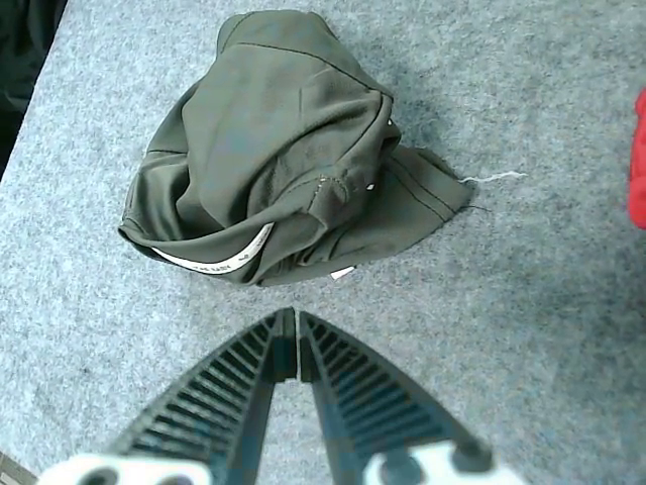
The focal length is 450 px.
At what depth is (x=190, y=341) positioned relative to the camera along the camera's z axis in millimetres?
282

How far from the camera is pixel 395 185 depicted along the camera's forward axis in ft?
0.767

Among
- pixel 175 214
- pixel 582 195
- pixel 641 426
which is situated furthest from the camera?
pixel 175 214

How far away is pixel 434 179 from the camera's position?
0.229 meters

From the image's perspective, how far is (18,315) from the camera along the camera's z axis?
34.4 centimetres

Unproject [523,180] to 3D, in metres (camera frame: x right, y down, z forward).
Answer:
(0.100, -0.031, 0.226)

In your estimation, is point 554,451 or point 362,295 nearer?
point 554,451

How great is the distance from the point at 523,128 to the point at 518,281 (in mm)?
78

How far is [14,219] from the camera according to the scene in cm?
37.0

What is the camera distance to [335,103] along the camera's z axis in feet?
0.638

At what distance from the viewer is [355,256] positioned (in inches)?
9.56

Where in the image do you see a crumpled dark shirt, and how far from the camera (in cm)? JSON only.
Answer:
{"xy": [274, 131], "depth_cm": 19.5}

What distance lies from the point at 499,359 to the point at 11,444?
0.331 m

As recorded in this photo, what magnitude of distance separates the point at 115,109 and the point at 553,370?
0.340 metres

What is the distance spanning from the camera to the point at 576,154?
22.0 cm

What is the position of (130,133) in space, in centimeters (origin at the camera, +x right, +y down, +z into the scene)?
(-14.2, -8.2, 34.0)

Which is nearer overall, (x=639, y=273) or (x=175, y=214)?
(x=639, y=273)

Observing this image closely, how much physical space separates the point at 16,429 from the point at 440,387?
29.7 centimetres
